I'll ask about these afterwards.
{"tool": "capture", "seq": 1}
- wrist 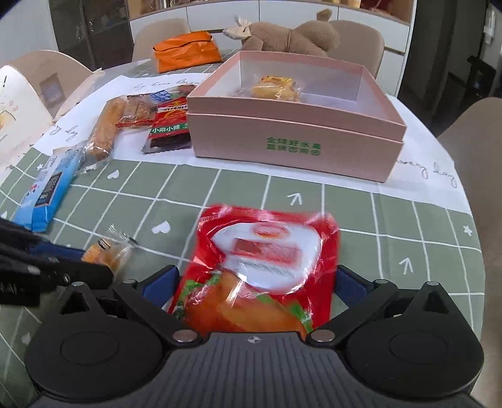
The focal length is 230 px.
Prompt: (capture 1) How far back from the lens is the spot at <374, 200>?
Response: 19.4 cm

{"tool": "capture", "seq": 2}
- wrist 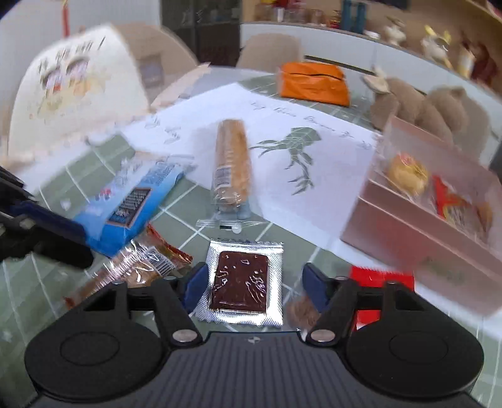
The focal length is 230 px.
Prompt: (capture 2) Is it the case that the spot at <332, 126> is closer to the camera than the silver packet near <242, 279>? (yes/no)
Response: No

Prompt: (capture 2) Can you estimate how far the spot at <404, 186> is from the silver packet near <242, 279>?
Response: 20.1 cm

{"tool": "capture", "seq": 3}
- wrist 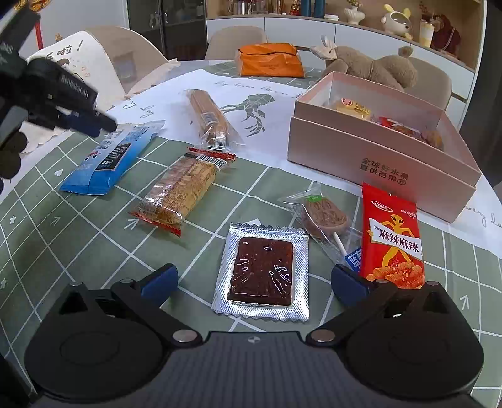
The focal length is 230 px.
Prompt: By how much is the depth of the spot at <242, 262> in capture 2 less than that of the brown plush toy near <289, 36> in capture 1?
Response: 21.1 cm

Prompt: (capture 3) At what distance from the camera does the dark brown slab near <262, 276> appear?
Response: 15.0 cm

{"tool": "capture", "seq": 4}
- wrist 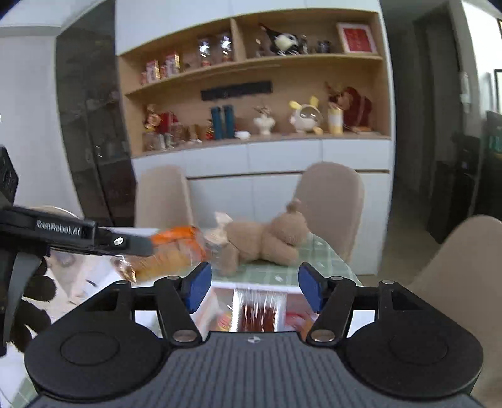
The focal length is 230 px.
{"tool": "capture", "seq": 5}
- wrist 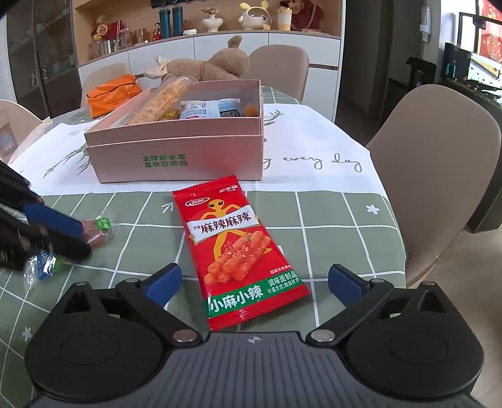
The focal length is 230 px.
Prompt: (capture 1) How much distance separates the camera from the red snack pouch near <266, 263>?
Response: 11.9 cm

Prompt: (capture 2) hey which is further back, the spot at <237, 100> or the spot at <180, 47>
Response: The spot at <180, 47>

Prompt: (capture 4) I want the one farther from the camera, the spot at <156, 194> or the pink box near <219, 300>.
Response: The spot at <156, 194>

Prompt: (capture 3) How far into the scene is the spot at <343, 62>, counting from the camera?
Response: 39.3 cm

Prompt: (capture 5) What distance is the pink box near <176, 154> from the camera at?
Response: 21.4 cm

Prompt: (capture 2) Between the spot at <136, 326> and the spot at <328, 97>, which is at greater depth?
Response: The spot at <328, 97>

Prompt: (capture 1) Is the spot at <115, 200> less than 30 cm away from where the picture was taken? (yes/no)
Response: Yes

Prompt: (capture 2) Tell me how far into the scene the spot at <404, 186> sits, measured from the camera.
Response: 22.1 cm

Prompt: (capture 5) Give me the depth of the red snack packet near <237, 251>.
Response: 15.7 cm

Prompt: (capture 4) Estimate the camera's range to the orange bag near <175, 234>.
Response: 59.5 cm

